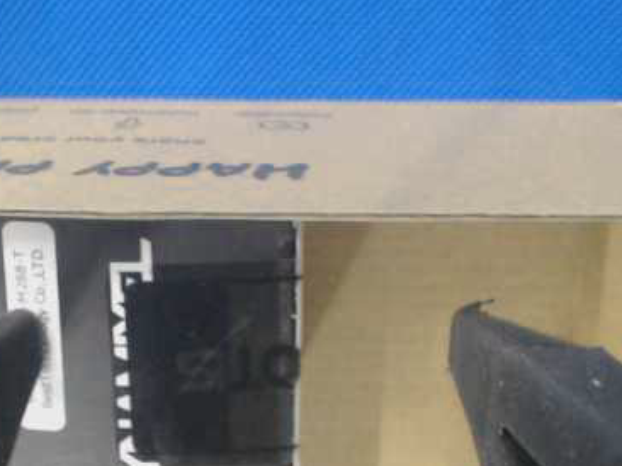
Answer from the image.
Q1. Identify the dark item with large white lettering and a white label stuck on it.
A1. It is a black box or package with white printing on it.

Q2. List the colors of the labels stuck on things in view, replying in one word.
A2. White

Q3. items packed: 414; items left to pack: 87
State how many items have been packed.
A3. 414 items have been packed.

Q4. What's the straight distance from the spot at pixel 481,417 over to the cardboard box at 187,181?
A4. 5.4 cm.

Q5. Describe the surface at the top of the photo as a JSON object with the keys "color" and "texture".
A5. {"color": "blue", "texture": "woven"}

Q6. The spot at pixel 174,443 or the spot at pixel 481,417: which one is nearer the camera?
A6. The spot at pixel 481,417.

